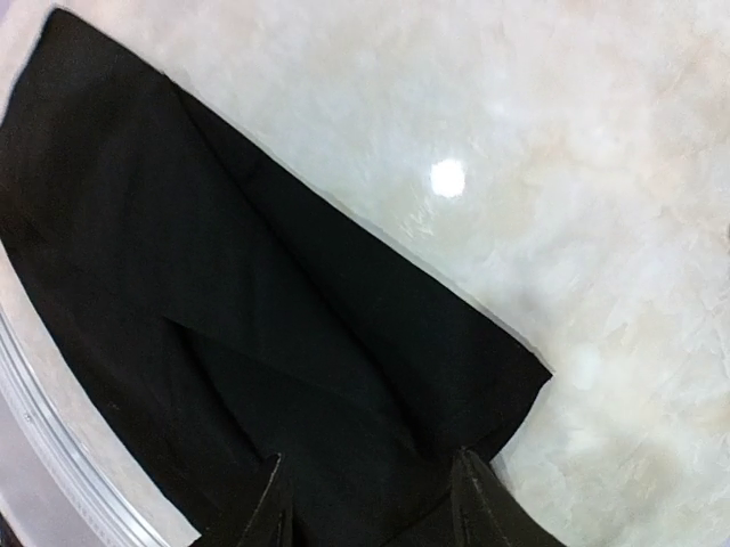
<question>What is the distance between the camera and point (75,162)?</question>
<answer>26.3 centimeters.</answer>
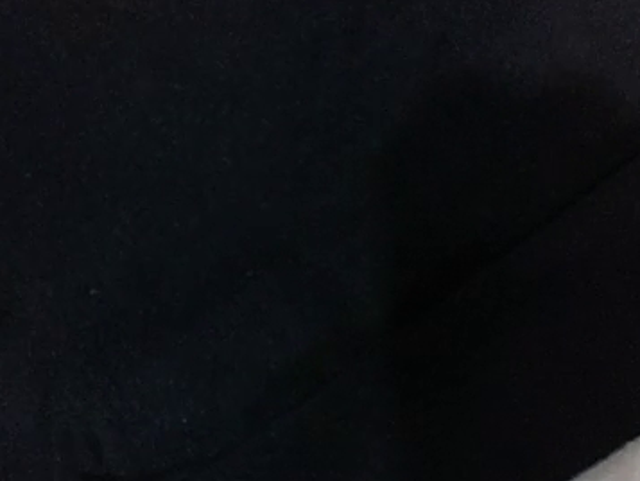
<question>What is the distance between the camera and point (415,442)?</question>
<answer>9.6 centimeters.</answer>
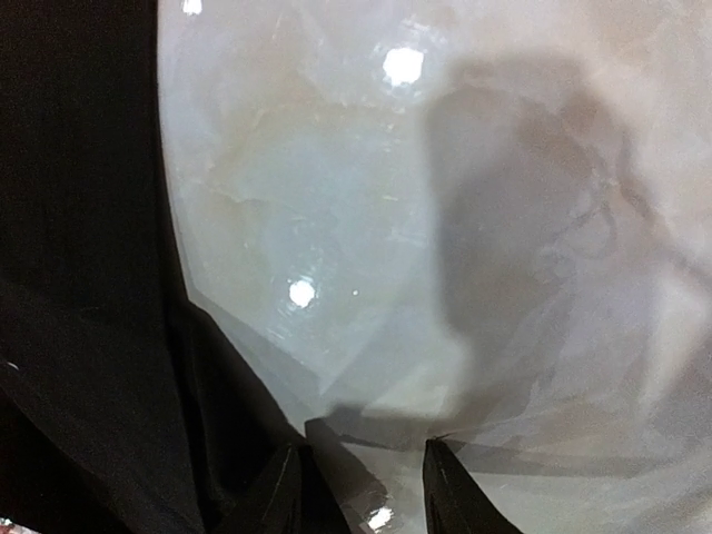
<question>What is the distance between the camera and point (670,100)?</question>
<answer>5.0 centimeters.</answer>
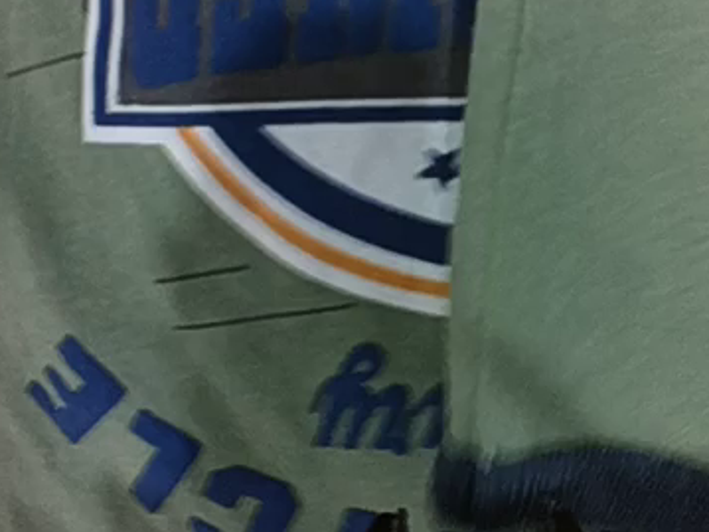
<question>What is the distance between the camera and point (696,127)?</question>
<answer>10.0 centimeters.</answer>
